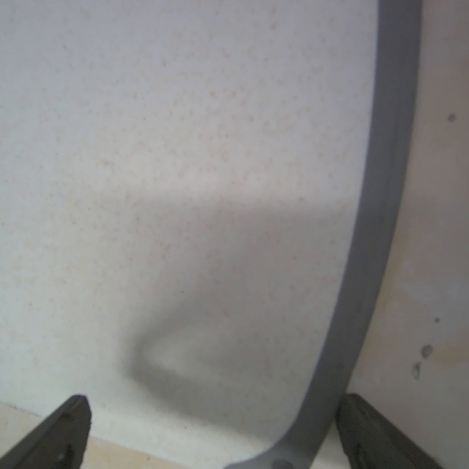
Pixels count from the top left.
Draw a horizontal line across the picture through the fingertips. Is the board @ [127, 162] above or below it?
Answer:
above
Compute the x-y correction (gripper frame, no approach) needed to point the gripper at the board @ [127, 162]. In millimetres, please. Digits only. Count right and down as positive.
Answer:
-33, -69
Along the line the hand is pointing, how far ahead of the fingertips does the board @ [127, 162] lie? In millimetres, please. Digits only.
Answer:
35
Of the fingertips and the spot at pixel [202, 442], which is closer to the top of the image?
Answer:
the fingertips
